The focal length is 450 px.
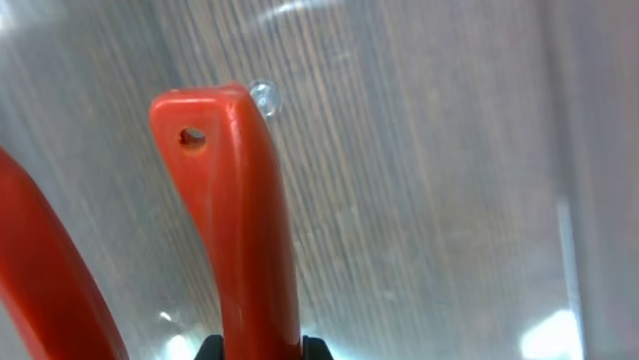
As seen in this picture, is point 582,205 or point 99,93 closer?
point 99,93

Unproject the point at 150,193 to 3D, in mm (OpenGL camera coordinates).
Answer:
(-56, -5, -143)

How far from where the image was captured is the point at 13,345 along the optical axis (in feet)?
0.514

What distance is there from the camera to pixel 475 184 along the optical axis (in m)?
0.150

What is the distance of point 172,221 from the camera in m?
0.146

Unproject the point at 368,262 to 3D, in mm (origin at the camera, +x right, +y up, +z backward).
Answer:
(16, -28, -155)

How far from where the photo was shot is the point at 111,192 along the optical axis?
0.465 feet

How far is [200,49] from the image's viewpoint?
132 mm

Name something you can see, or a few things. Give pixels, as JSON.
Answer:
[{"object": "red-handled pliers", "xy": [236, 245]}]

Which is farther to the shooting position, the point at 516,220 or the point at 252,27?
the point at 516,220

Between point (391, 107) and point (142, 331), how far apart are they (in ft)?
0.385

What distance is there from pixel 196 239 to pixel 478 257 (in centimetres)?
9.5

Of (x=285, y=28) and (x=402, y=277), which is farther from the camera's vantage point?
(x=402, y=277)

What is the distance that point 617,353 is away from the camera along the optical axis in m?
0.172

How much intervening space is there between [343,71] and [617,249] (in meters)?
0.109

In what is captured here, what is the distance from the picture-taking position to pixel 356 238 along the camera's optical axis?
0.501ft

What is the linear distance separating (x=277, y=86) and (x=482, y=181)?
0.234 ft

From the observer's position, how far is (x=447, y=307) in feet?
0.533
